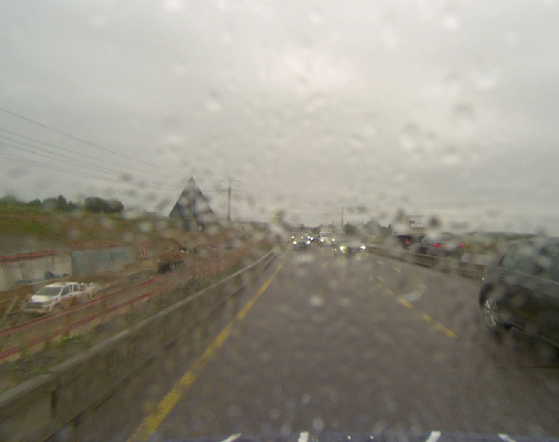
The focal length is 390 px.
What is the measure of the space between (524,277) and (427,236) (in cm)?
3152

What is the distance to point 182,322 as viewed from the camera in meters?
6.24

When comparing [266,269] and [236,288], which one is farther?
[266,269]

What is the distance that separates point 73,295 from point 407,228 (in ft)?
89.9

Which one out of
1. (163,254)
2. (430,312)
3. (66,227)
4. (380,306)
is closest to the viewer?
(430,312)

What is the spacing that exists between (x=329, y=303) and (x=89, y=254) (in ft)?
171

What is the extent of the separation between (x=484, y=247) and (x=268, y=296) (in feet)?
96.8

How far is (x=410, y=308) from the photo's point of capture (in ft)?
27.5

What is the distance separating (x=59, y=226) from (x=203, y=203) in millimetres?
56496

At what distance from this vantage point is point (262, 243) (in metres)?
49.5

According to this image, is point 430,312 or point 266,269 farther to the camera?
point 266,269

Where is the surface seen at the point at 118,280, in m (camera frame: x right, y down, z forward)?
(-16.71, 6.34, 42.28)

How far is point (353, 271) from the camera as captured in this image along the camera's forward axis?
53.5ft

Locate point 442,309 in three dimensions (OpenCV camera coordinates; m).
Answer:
(3.61, 1.93, 8.14)

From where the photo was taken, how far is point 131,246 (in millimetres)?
66801

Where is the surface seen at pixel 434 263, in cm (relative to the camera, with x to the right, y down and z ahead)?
(681, 181, 1623)

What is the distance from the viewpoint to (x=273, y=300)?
9775 millimetres

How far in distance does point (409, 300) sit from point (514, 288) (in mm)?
4845

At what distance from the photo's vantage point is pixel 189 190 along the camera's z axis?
10191 mm

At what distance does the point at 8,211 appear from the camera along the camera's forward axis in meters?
52.8

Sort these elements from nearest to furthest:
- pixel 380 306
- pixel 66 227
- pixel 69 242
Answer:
1. pixel 380 306
2. pixel 69 242
3. pixel 66 227

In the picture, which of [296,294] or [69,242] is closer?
[296,294]

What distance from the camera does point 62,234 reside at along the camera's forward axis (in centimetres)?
5630
